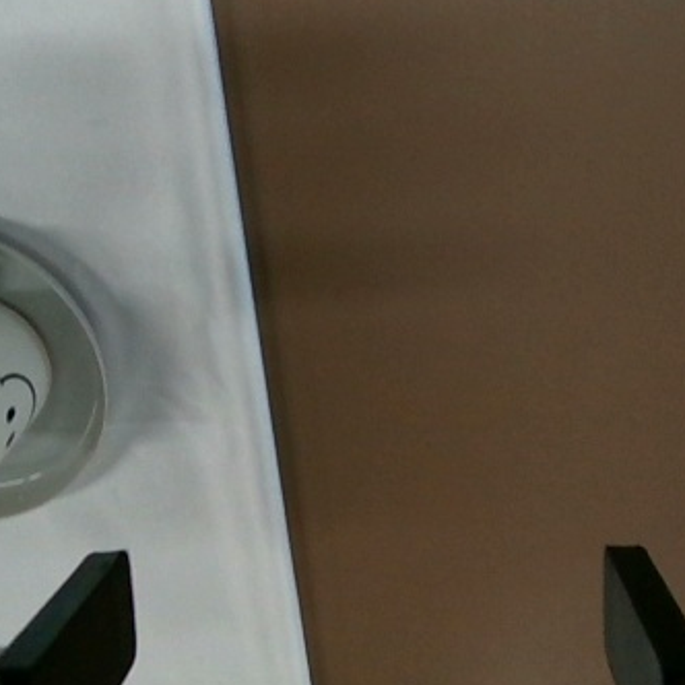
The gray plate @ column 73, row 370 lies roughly thirty-four centimetres from the fingertips.
